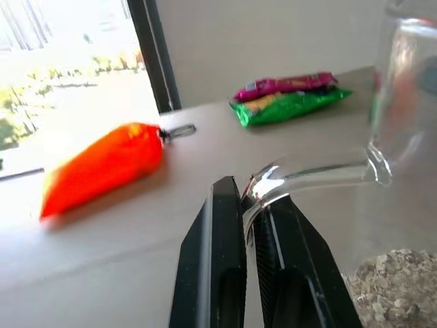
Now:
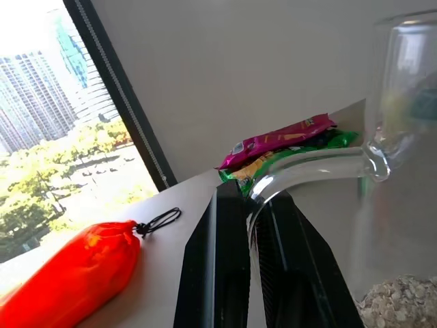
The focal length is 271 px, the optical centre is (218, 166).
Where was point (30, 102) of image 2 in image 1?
out of view
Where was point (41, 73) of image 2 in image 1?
out of view
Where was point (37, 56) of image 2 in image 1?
out of view
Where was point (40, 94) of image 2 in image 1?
out of view
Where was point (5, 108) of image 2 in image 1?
out of view
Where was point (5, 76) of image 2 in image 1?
out of view
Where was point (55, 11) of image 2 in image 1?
out of view
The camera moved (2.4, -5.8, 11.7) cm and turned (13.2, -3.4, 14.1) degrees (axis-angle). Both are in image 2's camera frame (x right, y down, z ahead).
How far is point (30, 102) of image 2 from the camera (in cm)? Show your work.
In image 1: out of view, so can't triangulate
Estimated depth ≈ 101.4 cm
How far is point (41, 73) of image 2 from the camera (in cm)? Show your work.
In image 1: out of view, so can't triangulate
Estimated depth ≈ 99.3 cm
